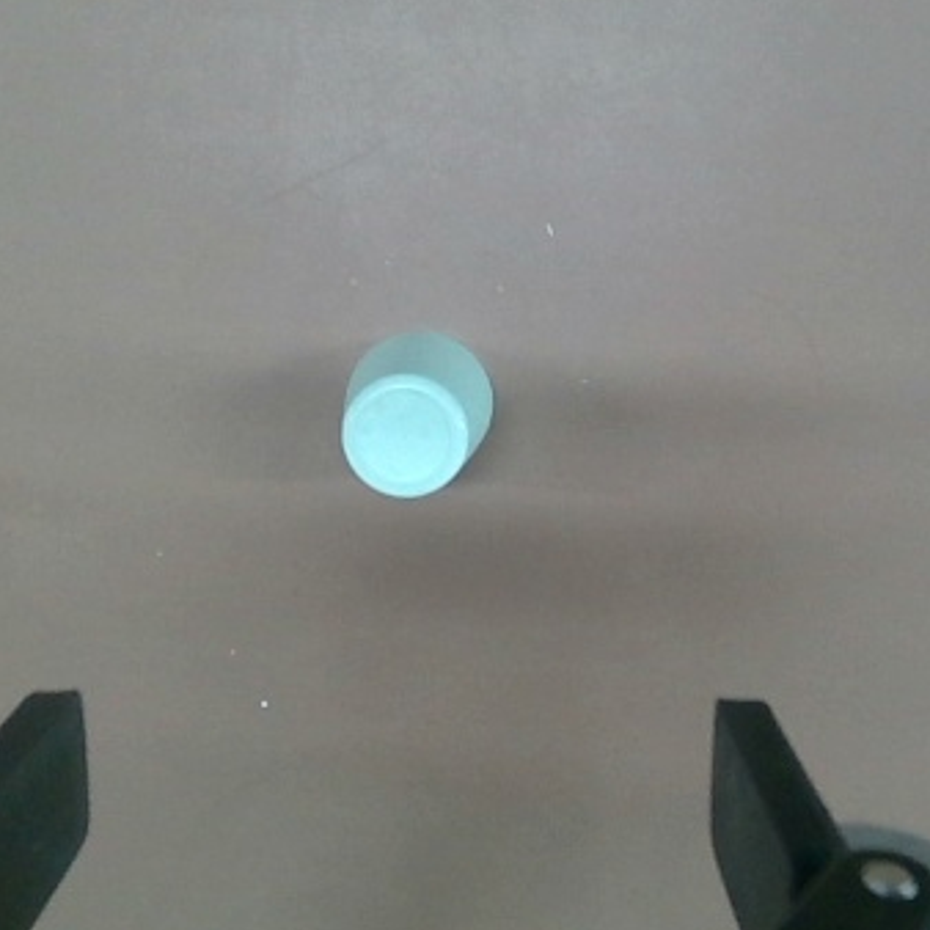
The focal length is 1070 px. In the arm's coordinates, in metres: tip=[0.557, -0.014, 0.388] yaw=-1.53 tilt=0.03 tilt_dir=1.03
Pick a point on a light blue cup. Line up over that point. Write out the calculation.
Light blue cup: at (422, 389)
Spot straight below the gripper: (470, 394)
Error right in the image ≈ -0.021 m
Error up in the image ≈ 0.007 m
Image right, in the arm's axes = (cos(yaw), sin(yaw)) = (cos(-1.53), sin(-1.53)) = (0.041, -0.999)
Image up, in the arm's axes = (-sin(yaw), cos(yaw)) = (0.999, 0.041)
Move = error right · image right + error up · image up = -0.021 · (0.041, -0.999) + 0.007 · (0.999, 0.041) = (0.006, 0.021) m
Goal = tip + move = (0.557, -0.014) + (0.006, 0.021) = (0.563, 0.007) m
Distance to move = √(0.006² + 0.021²) = 0.022 m
Lined up before moving (within 0.02 m)? 0.022 ≥ 0.02, so no
